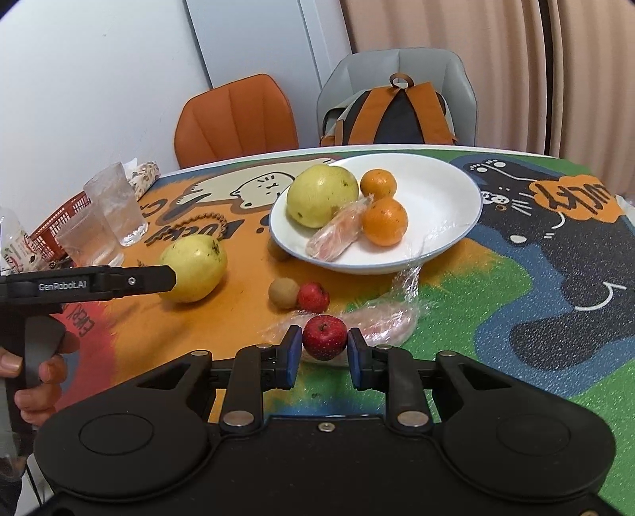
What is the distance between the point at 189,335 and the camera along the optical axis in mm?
245

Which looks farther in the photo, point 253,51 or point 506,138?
point 506,138

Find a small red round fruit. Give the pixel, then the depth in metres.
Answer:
(324,337), 0.128 metres

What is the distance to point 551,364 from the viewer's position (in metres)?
0.14

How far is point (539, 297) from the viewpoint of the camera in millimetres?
188

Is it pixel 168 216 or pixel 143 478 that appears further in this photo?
pixel 168 216

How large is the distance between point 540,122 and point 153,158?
1722 millimetres

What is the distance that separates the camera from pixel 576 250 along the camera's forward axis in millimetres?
208

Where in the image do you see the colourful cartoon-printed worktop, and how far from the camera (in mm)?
[517, 277], 209 mm

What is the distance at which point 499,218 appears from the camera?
27.0 centimetres

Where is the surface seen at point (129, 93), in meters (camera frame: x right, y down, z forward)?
(-0.663, -0.577, 0.765)

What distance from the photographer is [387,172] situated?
0.31 metres

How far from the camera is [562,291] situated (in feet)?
0.60

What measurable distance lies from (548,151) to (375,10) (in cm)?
113.2

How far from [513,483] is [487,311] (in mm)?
189

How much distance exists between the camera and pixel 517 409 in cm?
5.1

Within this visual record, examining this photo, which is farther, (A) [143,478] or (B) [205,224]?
(B) [205,224]

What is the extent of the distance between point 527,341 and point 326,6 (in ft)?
4.20

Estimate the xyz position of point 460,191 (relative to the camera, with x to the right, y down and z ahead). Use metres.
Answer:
(0.141, -0.066, 0.266)
